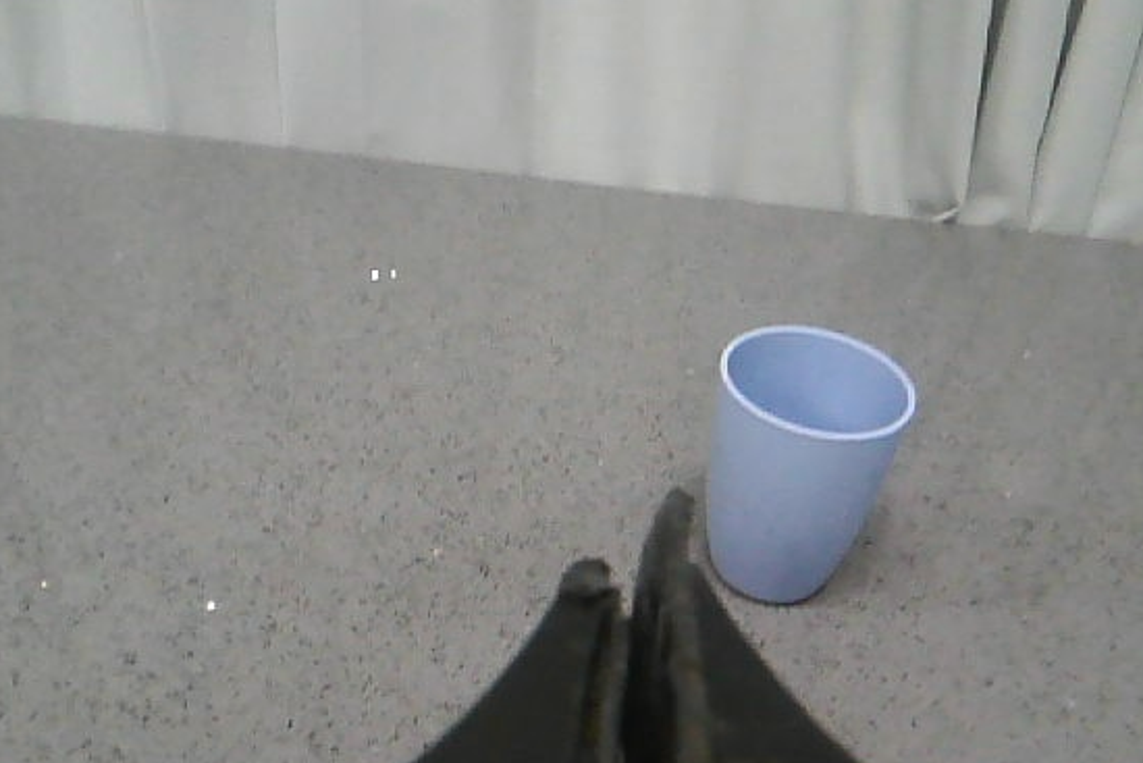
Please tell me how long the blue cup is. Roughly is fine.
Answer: 12 centimetres
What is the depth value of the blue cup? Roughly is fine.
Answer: 38 centimetres
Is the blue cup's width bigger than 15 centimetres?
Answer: no
